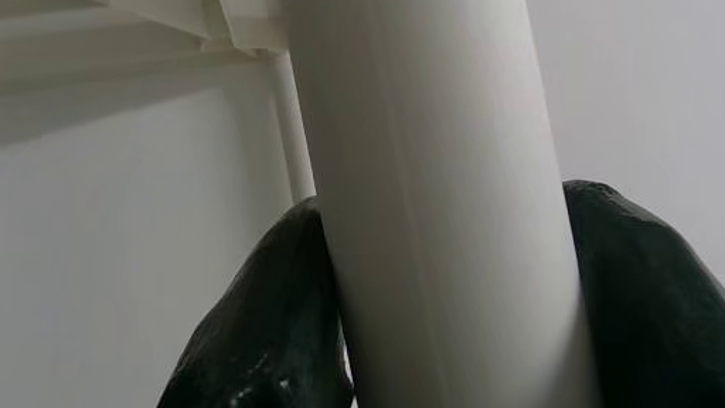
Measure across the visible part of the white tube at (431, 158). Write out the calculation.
Physical span ≈ 3.0 cm
Edges: (315, 181), (549, 135)
Span in the image = √((549 − 315)² + (181 − 135)²) = 238 px
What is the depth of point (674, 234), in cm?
6.8
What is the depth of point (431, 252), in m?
0.066
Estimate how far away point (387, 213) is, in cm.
6.7
